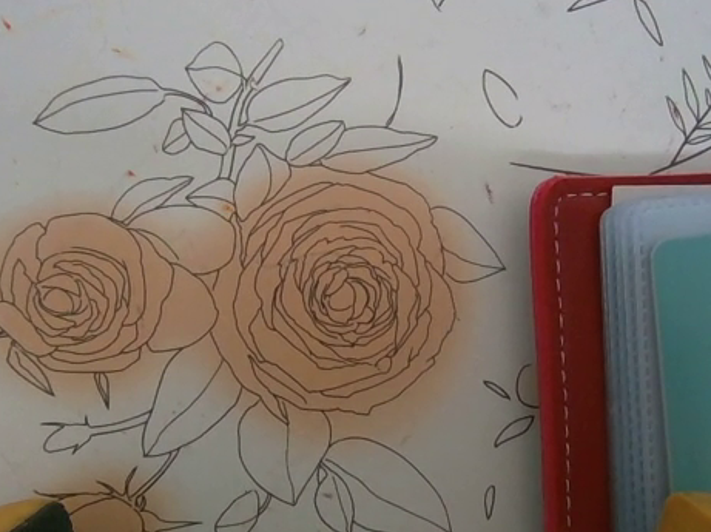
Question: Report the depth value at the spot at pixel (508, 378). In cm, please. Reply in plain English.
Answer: It's 10.4 cm away.

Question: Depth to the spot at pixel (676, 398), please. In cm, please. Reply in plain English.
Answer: It's 9.4 cm away.

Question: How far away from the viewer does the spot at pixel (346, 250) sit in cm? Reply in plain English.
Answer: It's roughly 10.2 cm from the lens.

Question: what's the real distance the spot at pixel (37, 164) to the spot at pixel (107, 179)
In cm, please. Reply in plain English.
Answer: roughly 1.1 cm

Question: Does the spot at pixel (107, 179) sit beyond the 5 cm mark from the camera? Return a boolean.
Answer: true

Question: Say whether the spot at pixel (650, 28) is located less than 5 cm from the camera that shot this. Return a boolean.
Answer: false

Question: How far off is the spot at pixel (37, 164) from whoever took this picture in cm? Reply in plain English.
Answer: It's 9.7 cm away.

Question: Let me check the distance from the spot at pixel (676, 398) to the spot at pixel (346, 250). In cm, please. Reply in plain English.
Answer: About 5.7 cm.

